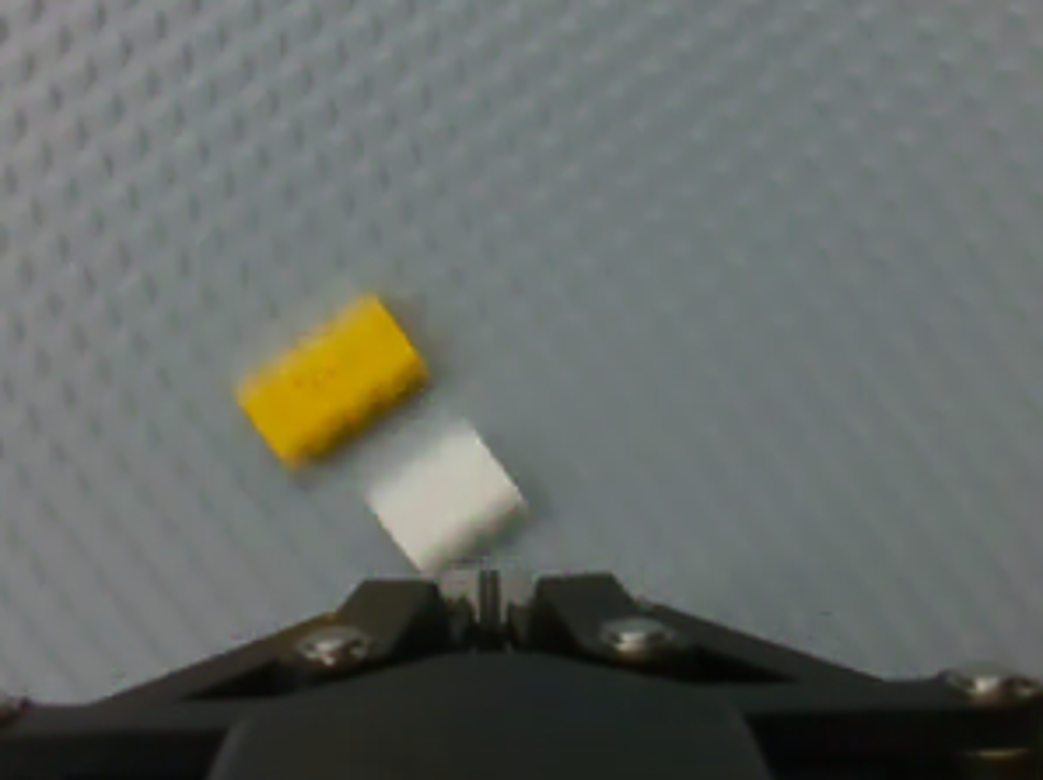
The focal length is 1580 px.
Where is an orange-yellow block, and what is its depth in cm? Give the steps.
Location: (351, 369)
Endpoints: (264, 433), (404, 333)
Size in the image = sqrt((404 - 264)**2 + (433 - 333)**2) = 172 px
Physical size ~ 3.3 cm
Distance = focal length * physical size / size in the image = 1580 * 3.3 / 172 = 30.3 cm
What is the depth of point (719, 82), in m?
0.312
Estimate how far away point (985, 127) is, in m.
0.314
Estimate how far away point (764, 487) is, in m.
0.315
